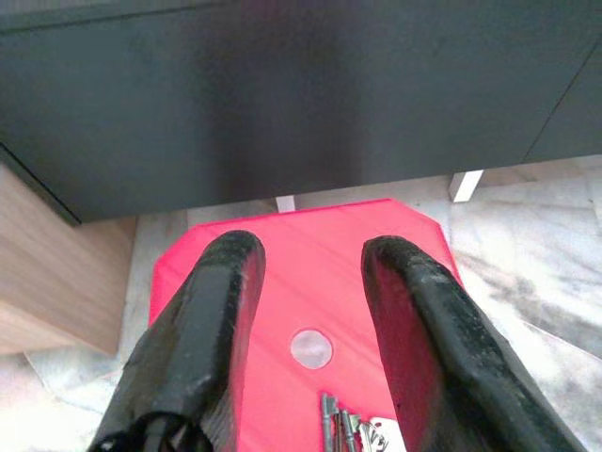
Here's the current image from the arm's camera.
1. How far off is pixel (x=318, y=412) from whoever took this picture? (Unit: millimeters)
It's roughly 269 millimeters from the lens.
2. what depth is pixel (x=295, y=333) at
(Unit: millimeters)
302 millimeters.
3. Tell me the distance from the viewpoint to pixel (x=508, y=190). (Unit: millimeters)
Looks like 907 millimeters.
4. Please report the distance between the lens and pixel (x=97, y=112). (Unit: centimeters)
The depth is 47.0 centimeters.
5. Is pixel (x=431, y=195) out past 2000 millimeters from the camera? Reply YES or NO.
NO.
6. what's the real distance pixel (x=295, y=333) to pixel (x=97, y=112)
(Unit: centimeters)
Roughly 37.6 centimeters in a straight line.
